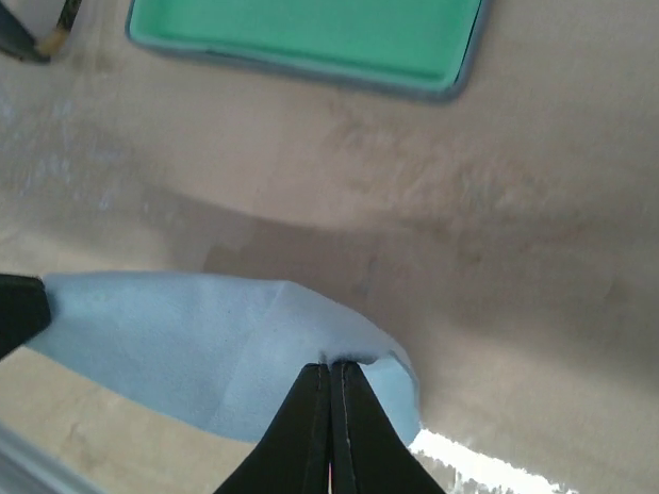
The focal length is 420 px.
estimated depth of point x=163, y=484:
20.7 cm
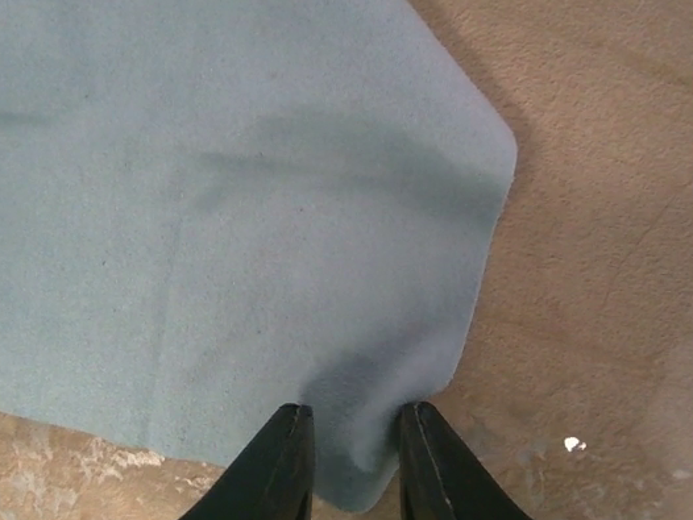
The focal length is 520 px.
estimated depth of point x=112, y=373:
10.3 cm
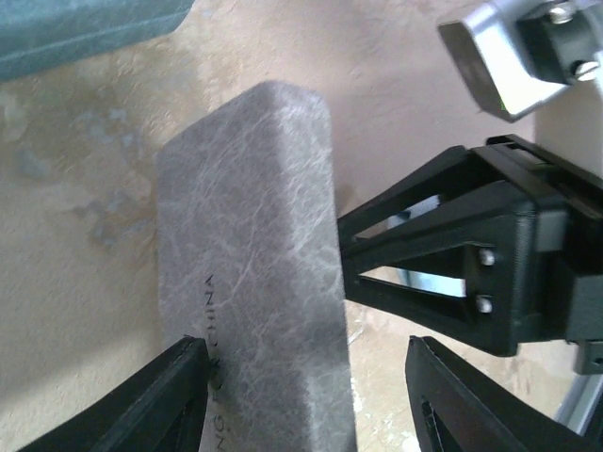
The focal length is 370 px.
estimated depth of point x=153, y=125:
14.6 cm
